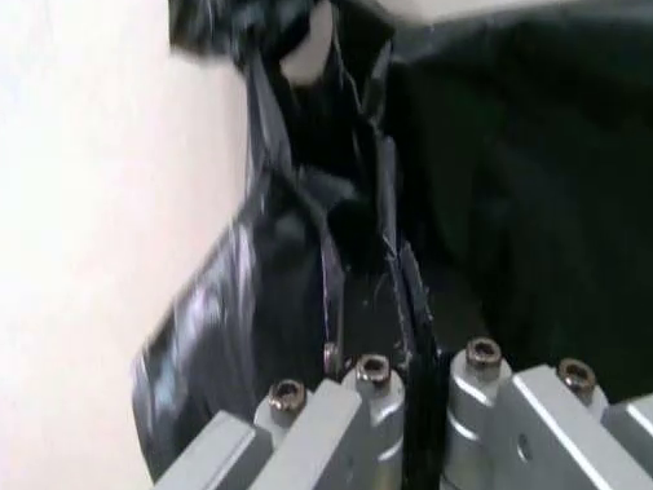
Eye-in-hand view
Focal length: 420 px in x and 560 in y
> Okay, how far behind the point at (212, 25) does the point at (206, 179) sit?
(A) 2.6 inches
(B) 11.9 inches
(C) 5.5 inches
(A)
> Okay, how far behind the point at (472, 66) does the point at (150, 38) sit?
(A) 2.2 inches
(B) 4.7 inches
(A)
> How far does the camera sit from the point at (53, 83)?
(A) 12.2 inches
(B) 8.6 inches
(B)
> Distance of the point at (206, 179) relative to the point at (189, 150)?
0.5 inches.
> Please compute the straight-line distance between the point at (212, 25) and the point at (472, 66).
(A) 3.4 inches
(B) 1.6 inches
(A)
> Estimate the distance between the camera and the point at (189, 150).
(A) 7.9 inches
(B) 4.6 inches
(A)
